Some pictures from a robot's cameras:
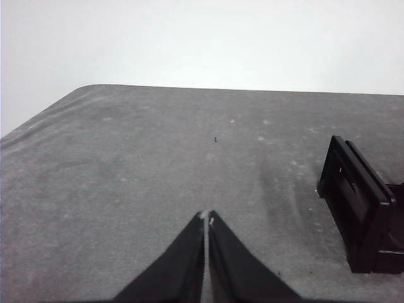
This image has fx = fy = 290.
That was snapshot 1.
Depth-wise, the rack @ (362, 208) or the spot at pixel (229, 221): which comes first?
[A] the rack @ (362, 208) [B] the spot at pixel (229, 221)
A

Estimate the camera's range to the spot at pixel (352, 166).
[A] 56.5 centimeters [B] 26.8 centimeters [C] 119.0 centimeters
B

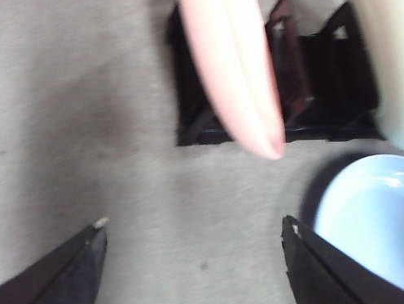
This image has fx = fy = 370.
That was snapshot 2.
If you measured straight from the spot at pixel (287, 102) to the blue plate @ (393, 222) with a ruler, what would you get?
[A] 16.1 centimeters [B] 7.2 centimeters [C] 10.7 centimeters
A

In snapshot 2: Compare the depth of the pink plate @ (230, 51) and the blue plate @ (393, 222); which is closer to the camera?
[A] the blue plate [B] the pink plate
B

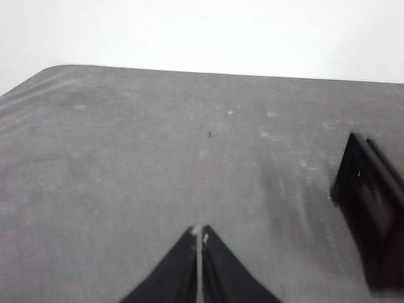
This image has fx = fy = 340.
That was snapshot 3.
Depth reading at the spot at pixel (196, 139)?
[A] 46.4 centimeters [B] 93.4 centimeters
A

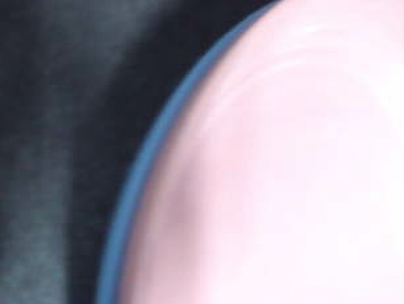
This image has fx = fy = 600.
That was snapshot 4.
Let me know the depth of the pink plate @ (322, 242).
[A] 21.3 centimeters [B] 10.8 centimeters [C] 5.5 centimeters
A

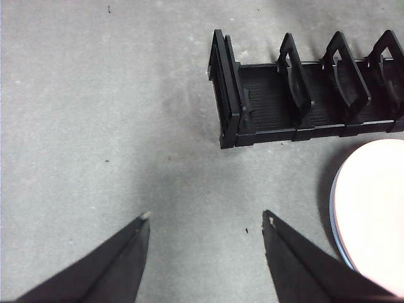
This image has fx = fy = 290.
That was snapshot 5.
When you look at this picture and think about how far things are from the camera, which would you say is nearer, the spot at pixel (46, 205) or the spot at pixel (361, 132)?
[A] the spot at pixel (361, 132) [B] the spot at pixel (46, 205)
B

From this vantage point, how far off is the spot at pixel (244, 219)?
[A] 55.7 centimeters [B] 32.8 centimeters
B

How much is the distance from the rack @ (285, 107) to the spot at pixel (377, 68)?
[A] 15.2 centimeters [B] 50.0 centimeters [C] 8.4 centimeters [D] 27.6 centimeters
A

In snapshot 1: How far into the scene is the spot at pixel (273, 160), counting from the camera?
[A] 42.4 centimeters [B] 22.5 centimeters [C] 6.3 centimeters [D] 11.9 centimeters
A

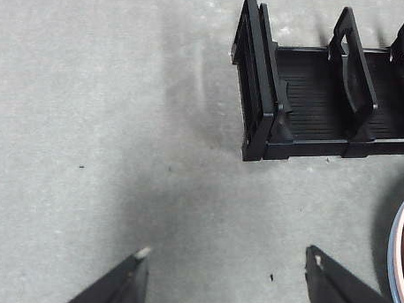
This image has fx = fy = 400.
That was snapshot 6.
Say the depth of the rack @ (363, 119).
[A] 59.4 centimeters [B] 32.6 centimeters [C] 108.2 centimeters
B

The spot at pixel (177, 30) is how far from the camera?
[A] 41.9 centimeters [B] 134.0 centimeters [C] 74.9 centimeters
A

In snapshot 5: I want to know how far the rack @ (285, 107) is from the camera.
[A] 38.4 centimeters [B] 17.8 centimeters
A

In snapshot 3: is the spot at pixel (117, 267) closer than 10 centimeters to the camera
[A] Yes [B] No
B

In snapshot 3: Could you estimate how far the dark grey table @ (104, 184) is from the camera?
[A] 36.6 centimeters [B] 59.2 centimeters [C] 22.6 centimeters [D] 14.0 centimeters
A

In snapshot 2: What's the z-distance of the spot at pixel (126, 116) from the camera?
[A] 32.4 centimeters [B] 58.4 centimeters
A

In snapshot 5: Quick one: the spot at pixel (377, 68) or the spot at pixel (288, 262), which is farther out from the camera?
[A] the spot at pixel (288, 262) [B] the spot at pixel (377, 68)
B

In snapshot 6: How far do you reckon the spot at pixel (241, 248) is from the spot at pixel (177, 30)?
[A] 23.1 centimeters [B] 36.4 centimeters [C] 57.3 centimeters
A

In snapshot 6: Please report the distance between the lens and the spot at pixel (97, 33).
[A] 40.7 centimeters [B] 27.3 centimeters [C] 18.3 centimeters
A

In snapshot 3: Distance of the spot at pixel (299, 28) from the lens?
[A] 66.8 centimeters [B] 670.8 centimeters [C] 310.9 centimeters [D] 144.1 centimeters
A

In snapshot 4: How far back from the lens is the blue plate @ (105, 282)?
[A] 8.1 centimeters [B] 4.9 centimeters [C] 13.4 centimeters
C

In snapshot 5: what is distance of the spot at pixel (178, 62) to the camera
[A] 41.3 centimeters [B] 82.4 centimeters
A

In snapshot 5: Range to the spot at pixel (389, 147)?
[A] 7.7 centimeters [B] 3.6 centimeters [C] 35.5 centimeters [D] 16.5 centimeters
C

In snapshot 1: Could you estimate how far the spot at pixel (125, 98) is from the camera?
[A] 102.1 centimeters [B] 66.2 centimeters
B

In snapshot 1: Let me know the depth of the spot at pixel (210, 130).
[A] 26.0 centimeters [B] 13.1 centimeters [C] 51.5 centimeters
C

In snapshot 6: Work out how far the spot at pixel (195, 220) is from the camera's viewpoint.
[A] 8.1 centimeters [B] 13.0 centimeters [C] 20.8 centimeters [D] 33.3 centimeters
D

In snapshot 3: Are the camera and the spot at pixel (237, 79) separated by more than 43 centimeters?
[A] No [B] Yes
B

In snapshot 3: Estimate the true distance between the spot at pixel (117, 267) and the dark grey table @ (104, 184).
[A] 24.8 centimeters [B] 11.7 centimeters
B

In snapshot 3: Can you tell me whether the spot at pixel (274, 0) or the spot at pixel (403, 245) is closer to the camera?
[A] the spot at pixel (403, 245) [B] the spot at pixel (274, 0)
A

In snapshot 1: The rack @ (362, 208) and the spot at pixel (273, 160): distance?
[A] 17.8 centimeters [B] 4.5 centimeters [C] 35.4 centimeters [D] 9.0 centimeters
A

